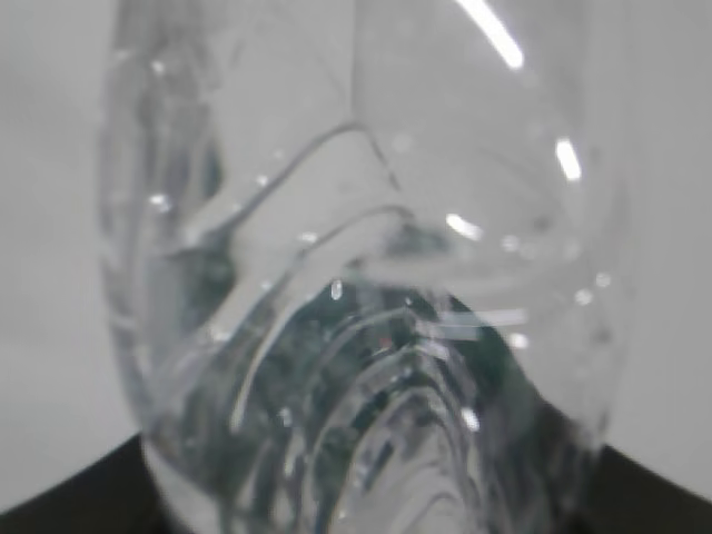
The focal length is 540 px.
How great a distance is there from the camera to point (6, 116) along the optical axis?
30.1cm

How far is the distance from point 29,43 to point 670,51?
1.288ft

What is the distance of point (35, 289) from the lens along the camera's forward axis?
0.988 ft

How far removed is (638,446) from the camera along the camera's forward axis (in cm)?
33.9

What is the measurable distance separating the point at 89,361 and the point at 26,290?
55mm

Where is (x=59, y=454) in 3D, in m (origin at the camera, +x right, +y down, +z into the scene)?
(-0.162, 0.112, 0.299)

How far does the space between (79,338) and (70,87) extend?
0.154 meters

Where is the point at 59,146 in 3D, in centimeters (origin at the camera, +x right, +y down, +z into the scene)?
(-17.8, -6.0, 32.8)

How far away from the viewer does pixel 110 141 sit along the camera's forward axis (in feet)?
1.136

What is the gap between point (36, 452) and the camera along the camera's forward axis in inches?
11.31

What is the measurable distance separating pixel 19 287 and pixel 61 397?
6.5 cm

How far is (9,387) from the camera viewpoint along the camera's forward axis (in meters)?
0.280

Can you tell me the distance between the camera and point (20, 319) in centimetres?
29.1

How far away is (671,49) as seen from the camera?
1.155ft

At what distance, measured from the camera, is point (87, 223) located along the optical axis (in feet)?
1.103

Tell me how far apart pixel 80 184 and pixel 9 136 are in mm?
47

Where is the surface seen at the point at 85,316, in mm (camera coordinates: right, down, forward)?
(-162, 41, 325)

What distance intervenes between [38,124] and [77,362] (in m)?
0.139
